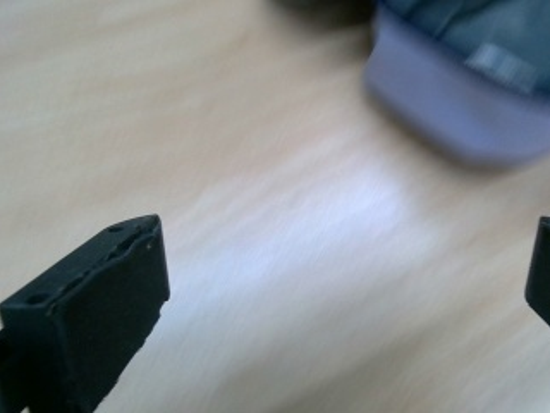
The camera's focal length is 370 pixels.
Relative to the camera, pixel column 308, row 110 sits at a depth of 186 millimetres.
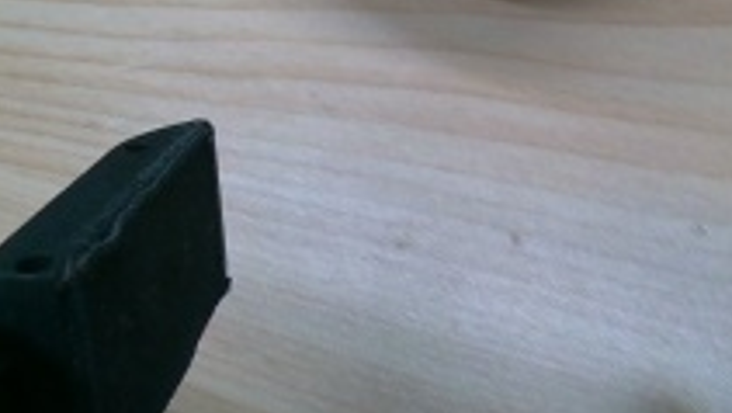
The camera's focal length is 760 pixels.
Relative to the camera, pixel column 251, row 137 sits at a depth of 150 millimetres.
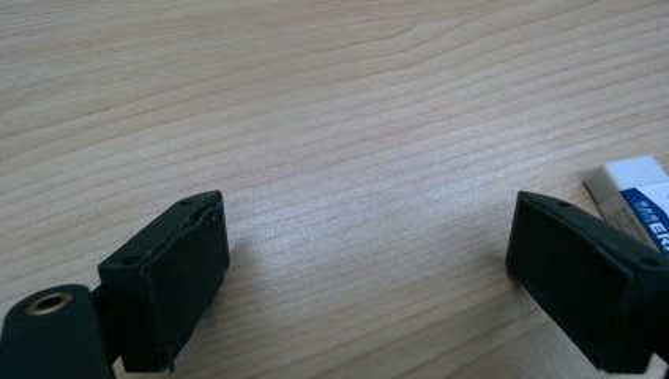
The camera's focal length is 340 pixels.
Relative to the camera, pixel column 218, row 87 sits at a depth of 131 millimetres.
